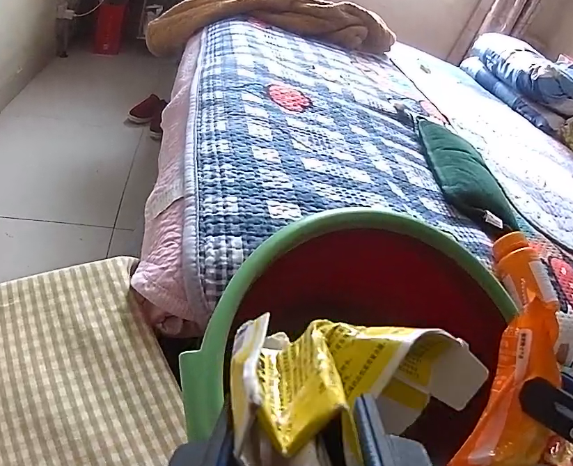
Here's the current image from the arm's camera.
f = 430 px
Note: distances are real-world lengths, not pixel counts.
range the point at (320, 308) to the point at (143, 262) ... 17 cm
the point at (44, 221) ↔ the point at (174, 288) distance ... 87 cm
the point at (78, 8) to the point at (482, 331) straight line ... 232 cm
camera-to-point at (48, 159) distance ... 121 cm
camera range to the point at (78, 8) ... 181 cm
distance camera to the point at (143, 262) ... 39 cm
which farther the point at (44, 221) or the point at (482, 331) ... the point at (44, 221)
